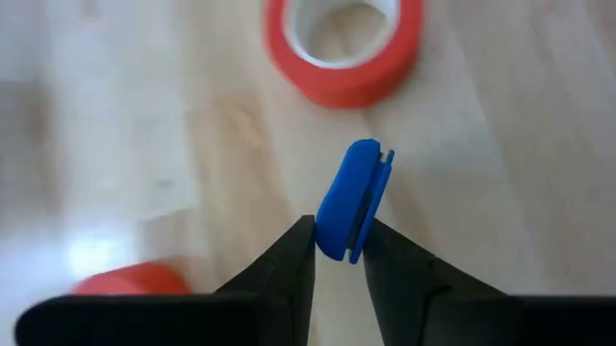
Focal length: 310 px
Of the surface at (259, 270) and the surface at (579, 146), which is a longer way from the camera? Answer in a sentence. It's the surface at (579, 146).
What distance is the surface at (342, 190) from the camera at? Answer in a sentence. The surface at (342, 190) sits about 0.097m away.
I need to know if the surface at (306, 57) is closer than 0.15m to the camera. Yes.
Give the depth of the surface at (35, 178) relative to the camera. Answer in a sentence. The depth is 0.190m.
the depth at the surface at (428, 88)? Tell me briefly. Roughly 0.131m from the viewpoint.
